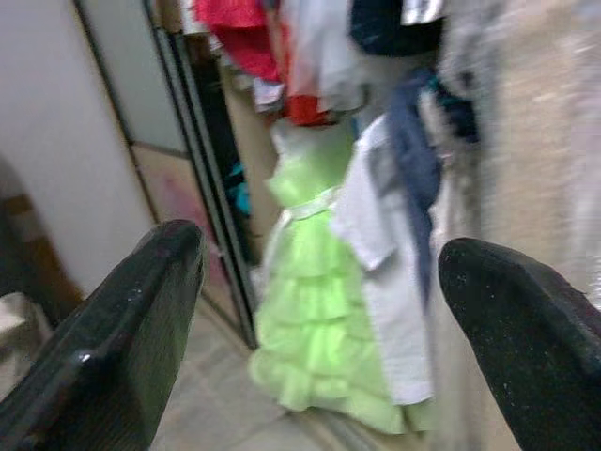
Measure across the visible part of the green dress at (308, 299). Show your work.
Real size ≈ 51.2 cm
Edges: (282, 163), (329, 408)
Apparent size = √((329 - 282)² + (408 - 163)²) = 249 px
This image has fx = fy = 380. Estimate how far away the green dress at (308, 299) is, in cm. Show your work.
Distance = focal length × real size / apparent size = 380 × 51.2 / 249 = 78.1 cm
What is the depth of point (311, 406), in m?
0.824
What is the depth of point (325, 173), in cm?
75.6
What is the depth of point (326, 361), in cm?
77.4
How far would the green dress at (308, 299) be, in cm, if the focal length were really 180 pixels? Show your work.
Distance = focal length × real size / apparent size = 180 × 51.2 / 249 = 37.0 cm
